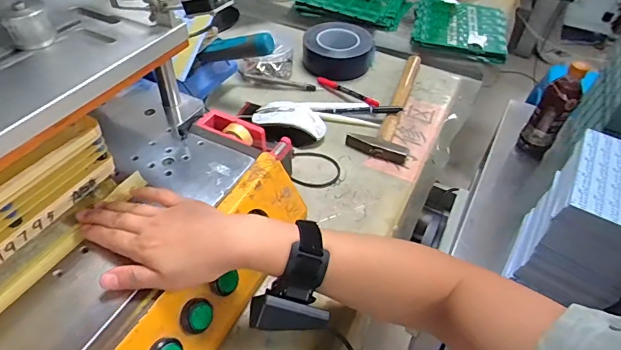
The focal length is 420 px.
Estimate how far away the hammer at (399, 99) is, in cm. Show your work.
Edges: (413, 55), (381, 159)
True size across the view ≈ 19.1 cm
Apparent size = √((413 - 381)² + (159 - 55)²) = 109 px
Depth = focal length · true size / apparent size = 420 · 19.1 / 109 = 73.6 cm
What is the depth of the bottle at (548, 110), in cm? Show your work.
Edges: (583, 61), (524, 153)
True size across the view ≈ 20.0 cm
Apparent size = √((583 - 524)² + (153 - 61)²) = 109 px
Depth = focal length · true size / apparent size = 420 · 20.0 / 109 = 77.1 cm
